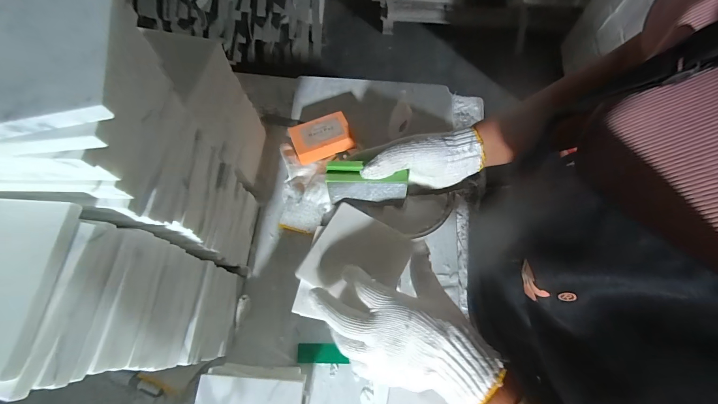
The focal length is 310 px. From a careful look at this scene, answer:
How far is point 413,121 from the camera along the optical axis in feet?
1.767

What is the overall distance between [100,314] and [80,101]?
0.146 m

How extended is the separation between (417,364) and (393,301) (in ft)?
0.182

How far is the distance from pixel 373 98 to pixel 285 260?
12.79 inches

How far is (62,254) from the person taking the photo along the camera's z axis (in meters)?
0.188

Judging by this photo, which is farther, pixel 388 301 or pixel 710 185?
pixel 388 301

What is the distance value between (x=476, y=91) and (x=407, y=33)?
499 millimetres

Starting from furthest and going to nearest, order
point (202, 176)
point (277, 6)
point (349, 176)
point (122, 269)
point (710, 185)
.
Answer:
point (277, 6)
point (349, 176)
point (202, 176)
point (122, 269)
point (710, 185)

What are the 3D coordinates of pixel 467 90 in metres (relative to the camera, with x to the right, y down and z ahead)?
(0.587, -0.602, 1.680)

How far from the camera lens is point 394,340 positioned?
26.6 cm

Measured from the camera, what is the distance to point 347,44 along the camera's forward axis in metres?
1.764

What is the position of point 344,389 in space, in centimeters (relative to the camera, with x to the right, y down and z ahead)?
(-1.8, 23.8, 39.4)

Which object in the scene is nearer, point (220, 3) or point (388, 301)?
point (388, 301)

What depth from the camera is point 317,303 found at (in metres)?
0.296

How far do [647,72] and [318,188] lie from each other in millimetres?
366

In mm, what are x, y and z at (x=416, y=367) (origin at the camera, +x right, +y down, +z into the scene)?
(49, 141, 266)

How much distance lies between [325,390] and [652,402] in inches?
13.02

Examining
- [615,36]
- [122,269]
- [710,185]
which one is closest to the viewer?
[710,185]

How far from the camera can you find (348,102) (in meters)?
0.563

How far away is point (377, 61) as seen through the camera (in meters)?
1.822

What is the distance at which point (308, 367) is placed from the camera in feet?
1.302

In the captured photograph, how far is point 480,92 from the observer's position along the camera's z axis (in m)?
1.683

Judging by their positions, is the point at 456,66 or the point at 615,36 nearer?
the point at 615,36
